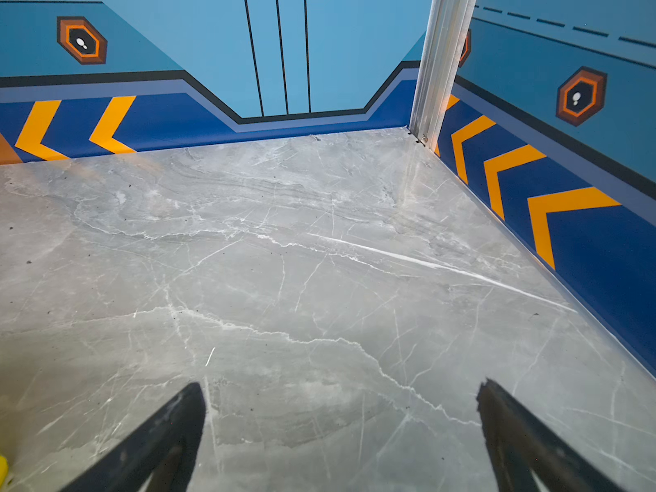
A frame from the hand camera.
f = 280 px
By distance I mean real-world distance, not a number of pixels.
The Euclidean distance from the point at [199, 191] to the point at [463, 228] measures 0.289 metres.
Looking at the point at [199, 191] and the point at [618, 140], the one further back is the point at [199, 191].
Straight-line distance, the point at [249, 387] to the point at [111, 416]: 0.078 metres.
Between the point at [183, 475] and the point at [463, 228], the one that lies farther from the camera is the point at [463, 228].
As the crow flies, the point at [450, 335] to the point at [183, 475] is 0.174 metres.
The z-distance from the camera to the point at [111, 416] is 0.170 metres.
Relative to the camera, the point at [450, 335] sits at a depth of 0.200 metres.
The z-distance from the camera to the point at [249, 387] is 0.179 metres.
